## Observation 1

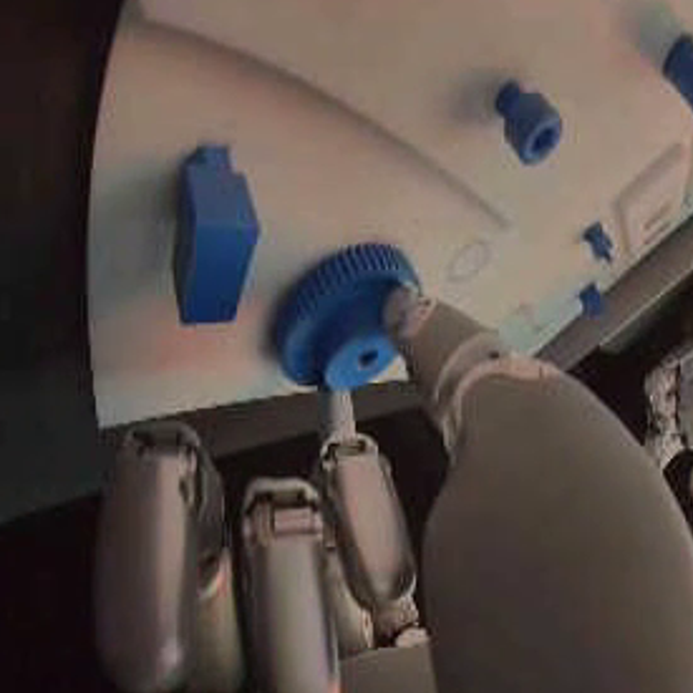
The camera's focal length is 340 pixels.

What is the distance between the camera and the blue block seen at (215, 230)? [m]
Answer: 0.059
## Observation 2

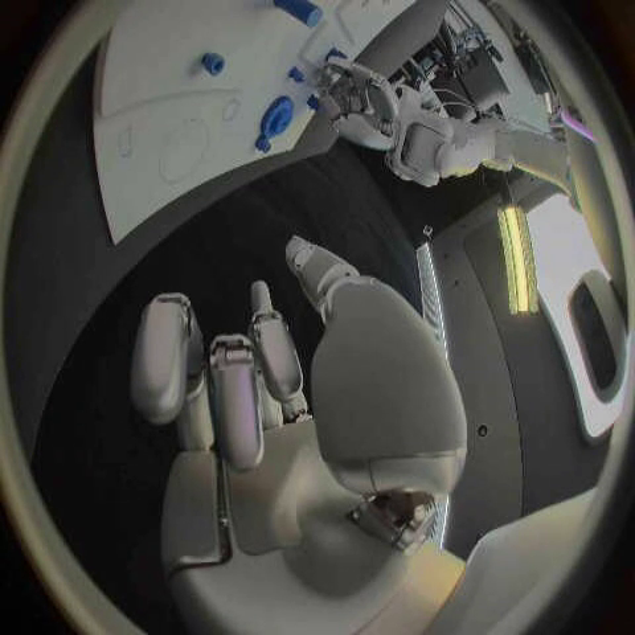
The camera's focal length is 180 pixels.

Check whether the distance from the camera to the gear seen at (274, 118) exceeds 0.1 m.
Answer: yes
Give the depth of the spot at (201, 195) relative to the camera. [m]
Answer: 0.218
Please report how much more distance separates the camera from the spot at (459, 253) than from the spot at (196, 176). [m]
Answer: 1.753
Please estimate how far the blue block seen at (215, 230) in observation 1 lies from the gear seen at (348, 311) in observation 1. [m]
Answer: 0.063
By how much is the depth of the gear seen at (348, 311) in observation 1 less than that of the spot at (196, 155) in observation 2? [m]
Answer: 0.025
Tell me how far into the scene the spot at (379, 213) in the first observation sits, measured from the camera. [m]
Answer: 0.108
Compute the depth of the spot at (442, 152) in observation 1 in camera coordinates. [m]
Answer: 0.087
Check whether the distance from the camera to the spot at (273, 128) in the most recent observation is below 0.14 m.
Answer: no
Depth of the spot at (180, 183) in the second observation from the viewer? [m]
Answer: 0.151
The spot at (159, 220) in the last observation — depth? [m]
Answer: 0.164
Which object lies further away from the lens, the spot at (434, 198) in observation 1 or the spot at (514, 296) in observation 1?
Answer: spot at (514, 296) in observation 1
